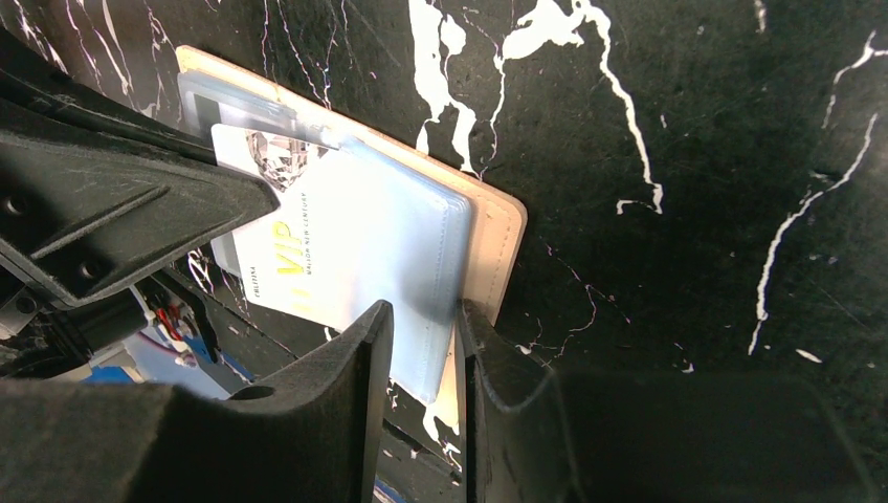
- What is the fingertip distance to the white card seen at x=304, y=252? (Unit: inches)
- 2.3 in
